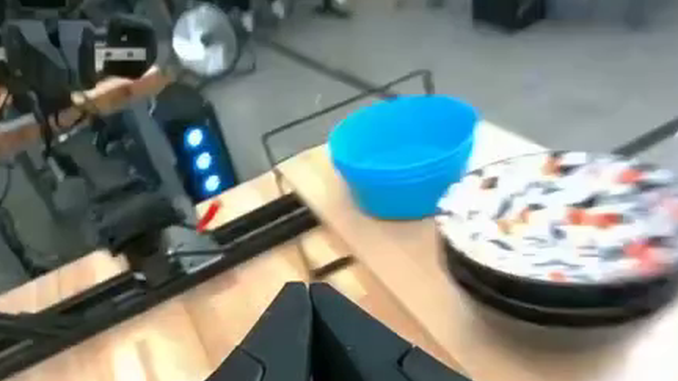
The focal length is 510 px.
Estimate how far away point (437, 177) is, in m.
0.383
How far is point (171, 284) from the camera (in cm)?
64.3
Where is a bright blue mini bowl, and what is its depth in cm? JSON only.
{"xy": [402, 141], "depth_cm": 46.0}
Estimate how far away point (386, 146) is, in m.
0.460
